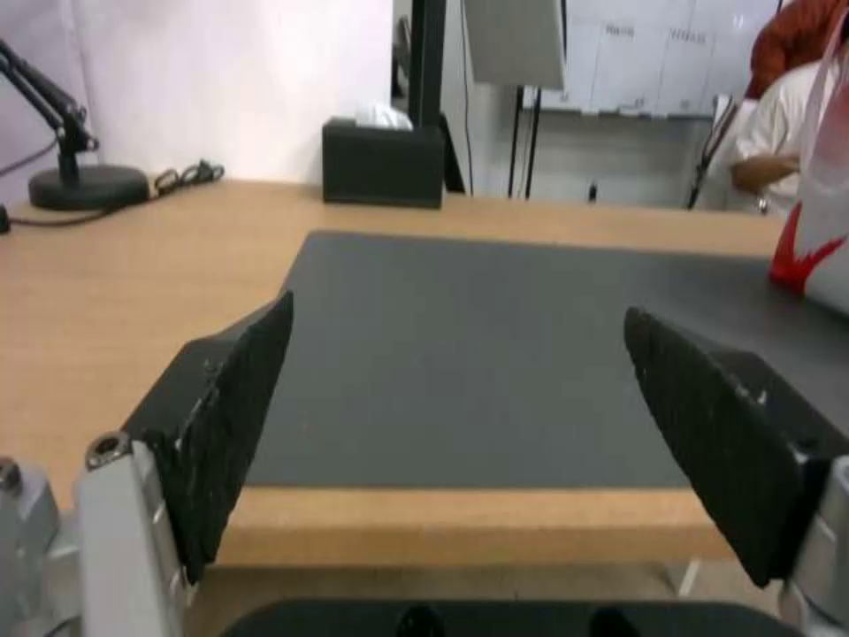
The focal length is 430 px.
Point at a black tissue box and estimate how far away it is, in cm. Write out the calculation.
Position in the image: (381, 166)
Opposite edges: (323, 159), (443, 166)
Size in pixels = sqrt((443 - 323)^2 + (166 - 159)^2) = 120 px
True size: about 19.9 cm
Depth = focal length * true size / size in pixels = 430 * 19.9 / 120 = 71.3 cm
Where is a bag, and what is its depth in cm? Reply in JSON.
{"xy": [812, 255], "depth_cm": 49.3}
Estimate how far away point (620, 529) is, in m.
0.27
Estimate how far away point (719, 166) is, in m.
2.02
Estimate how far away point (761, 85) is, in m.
2.25
